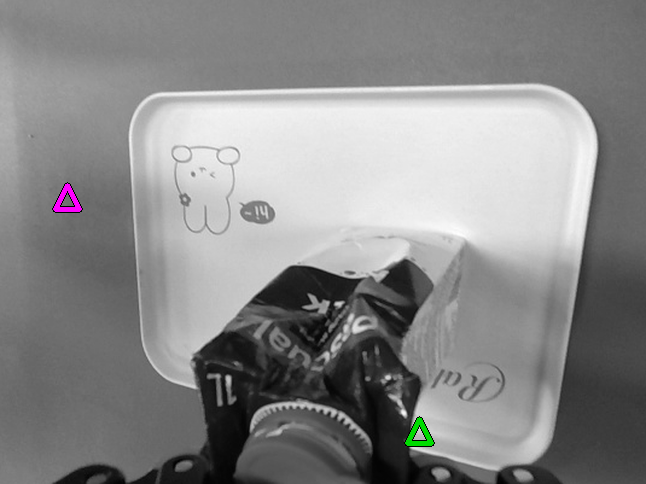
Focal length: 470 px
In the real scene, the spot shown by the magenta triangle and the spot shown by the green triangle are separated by 34.2 centimeters, point to point.
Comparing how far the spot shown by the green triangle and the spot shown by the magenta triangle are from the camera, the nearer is the spot shown by the green triangle.
